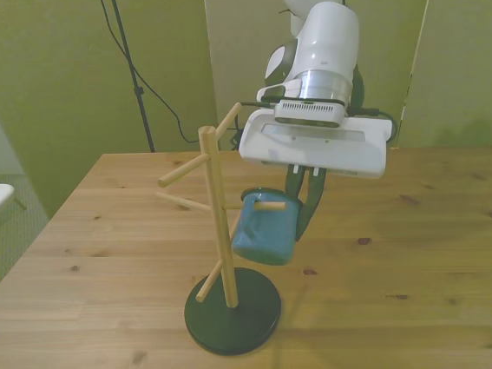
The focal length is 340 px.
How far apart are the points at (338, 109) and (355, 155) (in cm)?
7.0
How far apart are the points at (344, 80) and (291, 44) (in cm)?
11.6
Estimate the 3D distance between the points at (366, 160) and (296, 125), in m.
0.11
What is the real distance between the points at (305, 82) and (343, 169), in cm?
13.0
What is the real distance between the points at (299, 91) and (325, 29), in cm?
9.8
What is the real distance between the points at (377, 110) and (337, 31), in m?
0.12
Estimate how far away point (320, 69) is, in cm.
45.7
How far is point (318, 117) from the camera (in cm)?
45.7
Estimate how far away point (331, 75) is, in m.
0.45
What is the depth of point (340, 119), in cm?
45.7
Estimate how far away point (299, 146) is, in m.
0.46
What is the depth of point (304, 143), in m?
0.46
